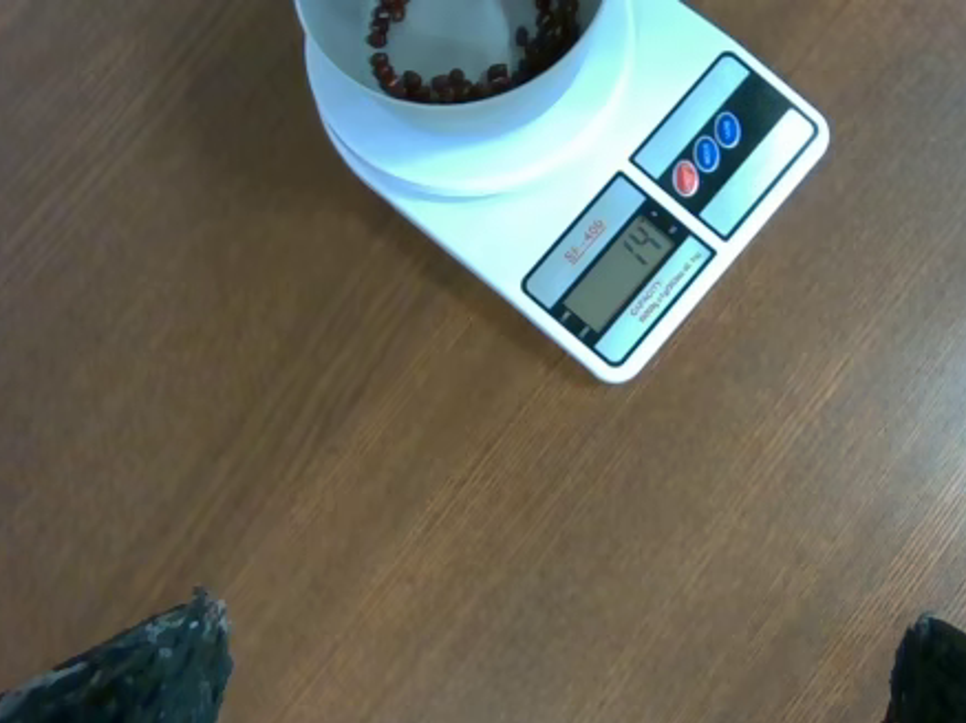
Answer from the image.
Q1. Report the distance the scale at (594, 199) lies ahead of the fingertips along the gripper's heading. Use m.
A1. Roughly 0.246 m

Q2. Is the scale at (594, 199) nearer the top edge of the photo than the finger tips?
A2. Yes

